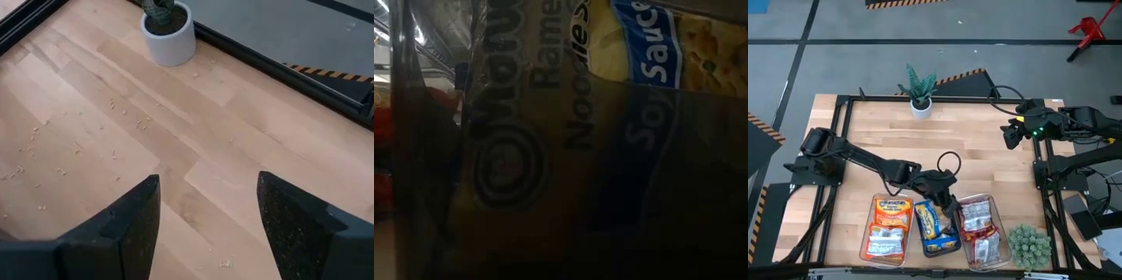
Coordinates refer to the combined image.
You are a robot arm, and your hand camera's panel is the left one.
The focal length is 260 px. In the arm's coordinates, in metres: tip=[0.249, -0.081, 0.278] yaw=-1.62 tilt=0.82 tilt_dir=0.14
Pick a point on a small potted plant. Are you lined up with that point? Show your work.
Small potted plant: pixel (166, 29)
Where the gripper would land, going straight down: (232, 243)
Error right in the image ≈ -0.084 m
Error up in the image ≈ 0.355 m
Image right, in the arm's axes = (cos(yaw), sin(yaw)) = (cos(-1.62), sin(-1.62)) = (-0.049, -0.999)
Image up, in the arm's axes = (-sin(yaw), cos(yaw)) = (0.999, -0.049)
Move = error right × image right + error up × image up = -0.084 × (-0.049, -0.999) + 0.355 × (0.999, -0.049) = (0.359, 0.067) m
Goal = tip + move = (0.249, -0.081) + (0.359, 0.067) = (0.608, -0.014) m
Distance to move = √(0.359² + 0.067²) = 0.365 m
Lined up (within 0.02 m)? 0.365 ≥ 0.02, so no
